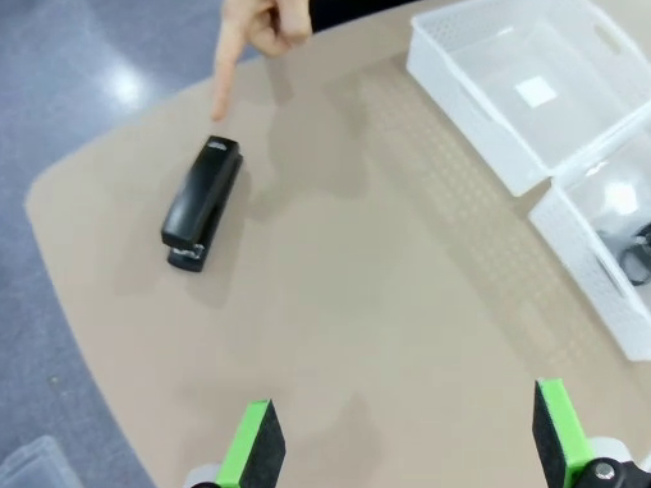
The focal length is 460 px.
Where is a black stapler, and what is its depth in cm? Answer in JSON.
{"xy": [198, 206], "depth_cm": 35.5}
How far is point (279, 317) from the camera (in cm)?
39.2
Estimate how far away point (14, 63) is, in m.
1.43
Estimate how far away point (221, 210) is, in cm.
40.9
